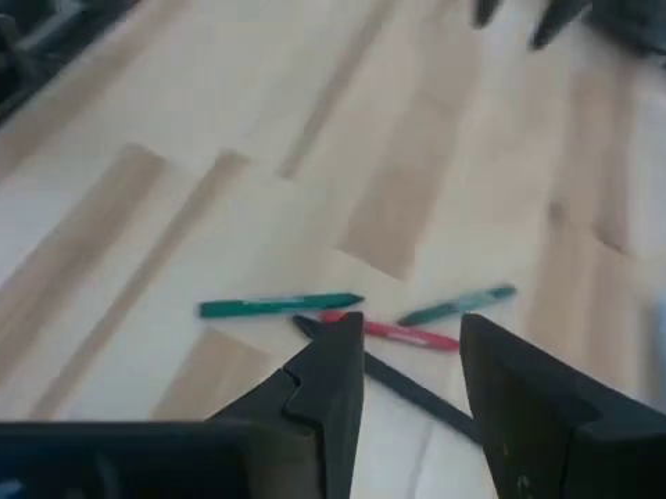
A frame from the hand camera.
Query: Which of the point at 373,54 or the point at 318,161 is the shorter distance from the camera?
Result: The point at 318,161
Query: depth from camera for the point at 139,25
A rough figure will do.
Result: Roughly 12 inches
Query: Depth to the point at 129,351, please. A rough figure will do.
Result: Roughly 9 inches
Query: The point at 519,212 vs the point at 411,417: is the first one farther from the camera?
Result: Yes
Query: Camera-to-point at 100,368 range? A rough figure will do.
Result: Roughly 8 inches
Query: For the log: distance between the point at 129,351 and the point at 519,212? A rough figure will do.
Result: Roughly 11 inches
